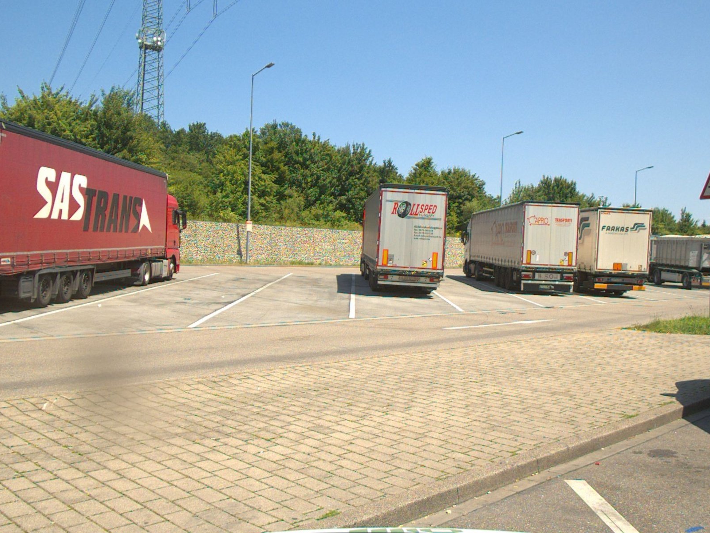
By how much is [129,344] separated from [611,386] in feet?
26.1

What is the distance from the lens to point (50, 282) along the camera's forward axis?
1803 cm

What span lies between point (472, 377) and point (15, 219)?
11.7 metres

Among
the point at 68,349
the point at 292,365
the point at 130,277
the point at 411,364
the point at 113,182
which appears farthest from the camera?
the point at 130,277

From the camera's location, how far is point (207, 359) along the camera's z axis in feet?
34.5

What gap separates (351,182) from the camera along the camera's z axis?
59.8 meters

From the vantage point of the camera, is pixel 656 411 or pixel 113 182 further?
pixel 113 182

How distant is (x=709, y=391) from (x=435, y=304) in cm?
1608

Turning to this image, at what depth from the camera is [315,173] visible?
57338mm

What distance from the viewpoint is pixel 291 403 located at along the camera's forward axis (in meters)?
6.92

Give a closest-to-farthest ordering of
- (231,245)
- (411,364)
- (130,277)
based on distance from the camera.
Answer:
(411,364)
(130,277)
(231,245)

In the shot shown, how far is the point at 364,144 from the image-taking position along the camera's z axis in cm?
6329

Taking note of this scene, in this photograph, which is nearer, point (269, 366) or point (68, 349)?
point (269, 366)

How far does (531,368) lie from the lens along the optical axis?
9496 millimetres

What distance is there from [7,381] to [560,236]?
1068 inches

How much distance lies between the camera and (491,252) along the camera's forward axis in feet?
127

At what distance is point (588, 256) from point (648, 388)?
26.8 metres

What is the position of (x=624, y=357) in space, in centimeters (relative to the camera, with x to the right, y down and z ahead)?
(409, 132, 1081)

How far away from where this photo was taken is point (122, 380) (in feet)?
28.3

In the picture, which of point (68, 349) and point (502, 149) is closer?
point (68, 349)

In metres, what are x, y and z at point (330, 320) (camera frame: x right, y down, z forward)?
(-0.62, 1.30, 18.29)

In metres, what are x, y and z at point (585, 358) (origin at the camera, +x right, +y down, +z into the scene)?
(3.41, 1.30, 10.53)

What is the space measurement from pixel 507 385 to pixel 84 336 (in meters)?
8.68
